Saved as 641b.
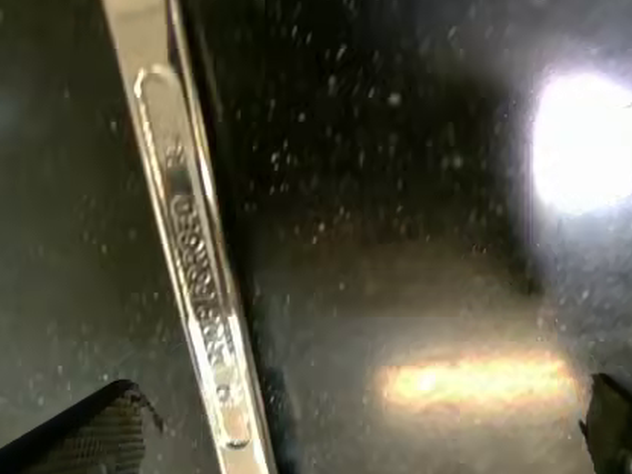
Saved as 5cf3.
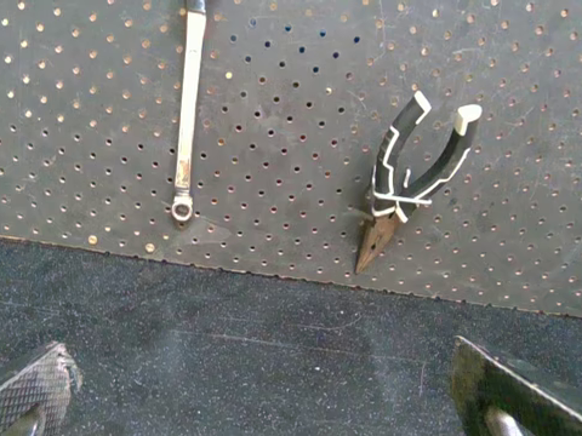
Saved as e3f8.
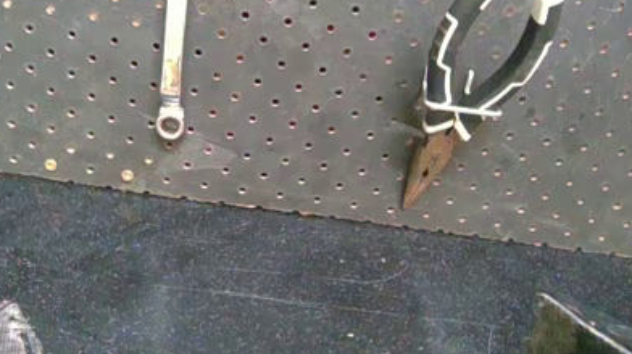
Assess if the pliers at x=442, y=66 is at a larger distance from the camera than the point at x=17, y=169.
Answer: nope
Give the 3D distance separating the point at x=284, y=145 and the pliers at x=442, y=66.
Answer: 11.2 cm
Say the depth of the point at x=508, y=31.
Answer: 32.1 cm
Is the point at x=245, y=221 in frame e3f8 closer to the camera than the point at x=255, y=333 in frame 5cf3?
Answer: nope
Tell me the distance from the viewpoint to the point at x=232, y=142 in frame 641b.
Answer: 10.6 cm
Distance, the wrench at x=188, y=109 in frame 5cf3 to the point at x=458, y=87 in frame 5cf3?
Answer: 20.8 cm
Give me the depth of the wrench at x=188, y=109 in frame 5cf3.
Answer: 29.7 cm
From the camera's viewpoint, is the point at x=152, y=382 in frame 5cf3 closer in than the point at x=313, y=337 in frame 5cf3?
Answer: yep
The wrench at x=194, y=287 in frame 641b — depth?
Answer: 12.0 cm
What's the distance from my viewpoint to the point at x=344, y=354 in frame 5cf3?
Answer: 30.3 cm
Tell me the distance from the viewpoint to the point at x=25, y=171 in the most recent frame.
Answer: 33.5 cm
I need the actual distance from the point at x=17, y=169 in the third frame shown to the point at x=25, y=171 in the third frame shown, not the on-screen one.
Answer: 0.5 cm
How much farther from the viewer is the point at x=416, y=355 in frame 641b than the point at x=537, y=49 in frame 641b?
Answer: 3.1 cm
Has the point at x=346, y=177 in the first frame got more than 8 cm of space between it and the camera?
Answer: yep
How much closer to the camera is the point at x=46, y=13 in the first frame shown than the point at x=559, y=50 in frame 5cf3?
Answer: 21.1 cm
